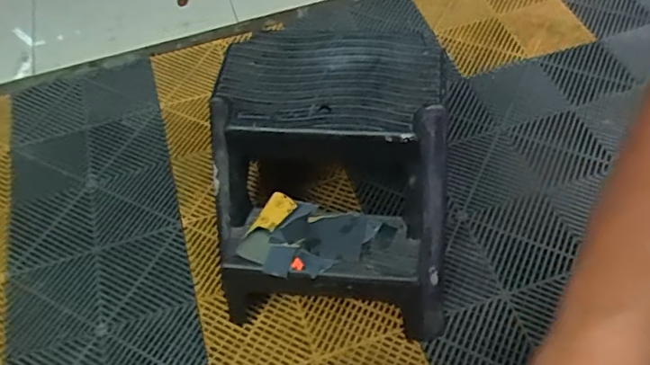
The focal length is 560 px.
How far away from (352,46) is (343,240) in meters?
0.34

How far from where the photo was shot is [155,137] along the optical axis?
57.26 inches

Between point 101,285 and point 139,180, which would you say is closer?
point 101,285

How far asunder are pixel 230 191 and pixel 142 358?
1.293 feet

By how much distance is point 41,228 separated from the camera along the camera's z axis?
1306 millimetres

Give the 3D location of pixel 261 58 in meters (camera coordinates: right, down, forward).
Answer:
(-0.113, -0.220, 1.000)

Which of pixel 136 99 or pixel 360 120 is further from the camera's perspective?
pixel 136 99

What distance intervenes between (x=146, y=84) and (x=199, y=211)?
1.559 feet

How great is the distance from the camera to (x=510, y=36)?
62.28 inches

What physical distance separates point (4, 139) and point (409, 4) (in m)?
1.19

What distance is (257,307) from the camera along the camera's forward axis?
116.7 cm

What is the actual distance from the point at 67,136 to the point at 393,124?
0.99 meters

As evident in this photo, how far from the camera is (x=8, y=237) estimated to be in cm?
129.6

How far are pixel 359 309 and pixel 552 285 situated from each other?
0.40 m

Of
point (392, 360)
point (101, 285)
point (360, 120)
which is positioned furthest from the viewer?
point (101, 285)

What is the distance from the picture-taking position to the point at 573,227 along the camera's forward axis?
123.1 centimetres

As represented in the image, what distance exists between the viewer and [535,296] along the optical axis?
113.4 cm

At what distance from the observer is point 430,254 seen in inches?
41.05

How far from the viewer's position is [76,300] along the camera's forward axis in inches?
47.00

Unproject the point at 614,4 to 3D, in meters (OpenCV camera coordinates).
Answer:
(0.836, -0.514, 1.626)

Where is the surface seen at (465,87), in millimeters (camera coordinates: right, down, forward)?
(367, -247, 1466)

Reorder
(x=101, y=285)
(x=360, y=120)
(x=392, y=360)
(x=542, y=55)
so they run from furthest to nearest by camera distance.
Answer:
(x=542, y=55) → (x=101, y=285) → (x=392, y=360) → (x=360, y=120)

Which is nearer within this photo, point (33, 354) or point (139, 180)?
point (33, 354)
